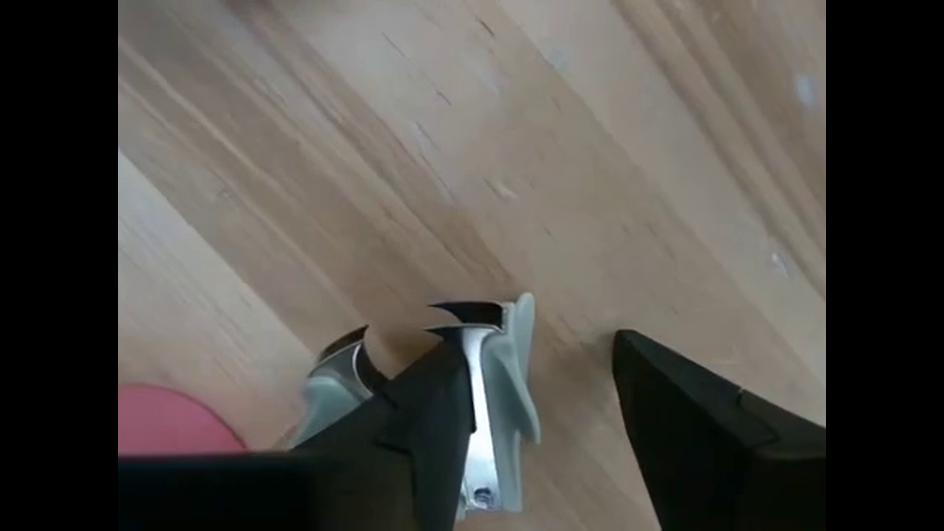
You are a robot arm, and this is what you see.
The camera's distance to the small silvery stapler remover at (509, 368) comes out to 0.10 metres.
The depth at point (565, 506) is 0.12 metres.
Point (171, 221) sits 0.12 metres from the camera.
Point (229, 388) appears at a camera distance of 0.13 metres.
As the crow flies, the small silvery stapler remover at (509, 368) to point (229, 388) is 0.08 metres.
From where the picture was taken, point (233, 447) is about 0.13 metres away.
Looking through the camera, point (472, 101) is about 0.10 metres away.
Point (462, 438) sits 0.09 metres from the camera.
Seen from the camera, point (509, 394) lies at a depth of 0.10 metres.
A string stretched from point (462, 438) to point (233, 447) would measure 0.08 metres.
